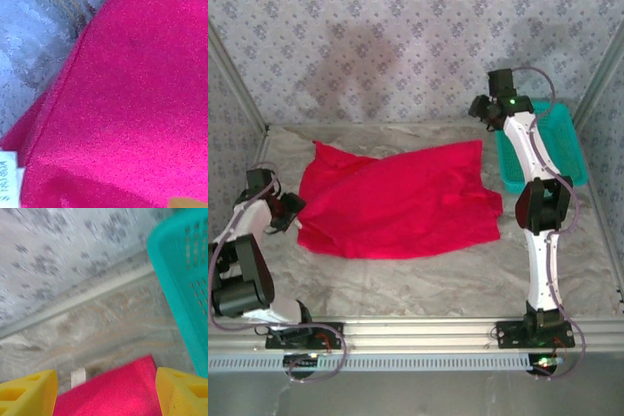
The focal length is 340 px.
Could you tell me how far apart the small white tag at (x=3, y=184) and point (x=47, y=17) really are, in cm? Round it. Return JSON. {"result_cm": 7}
Can you tell how far the small white tag at (x=3, y=184) is from the camera, in cm? Round it. Return JSON. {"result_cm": 13}
So how far is point (x=23, y=187) from point (x=75, y=38), in cm? Round it. Return JSON. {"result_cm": 7}
